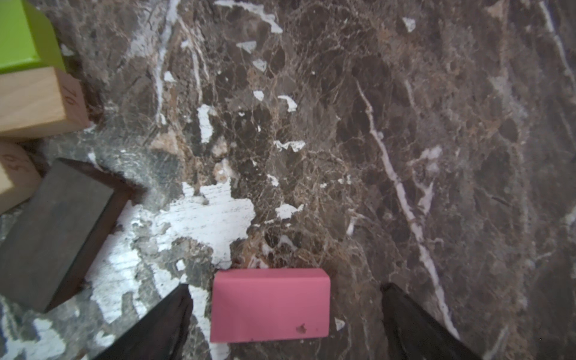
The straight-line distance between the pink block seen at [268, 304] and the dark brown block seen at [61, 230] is 10.1 cm.
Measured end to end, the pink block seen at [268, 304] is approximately 6.0 cm.
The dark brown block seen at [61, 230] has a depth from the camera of 9.2 cm.
